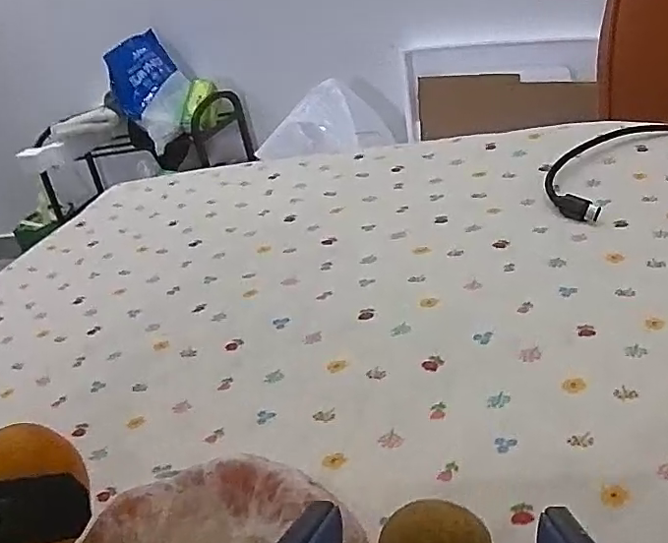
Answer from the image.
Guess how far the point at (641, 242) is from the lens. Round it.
About 29 cm
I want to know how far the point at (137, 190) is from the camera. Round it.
About 52 cm
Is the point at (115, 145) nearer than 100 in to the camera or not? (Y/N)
Y
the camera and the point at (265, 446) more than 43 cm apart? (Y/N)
N
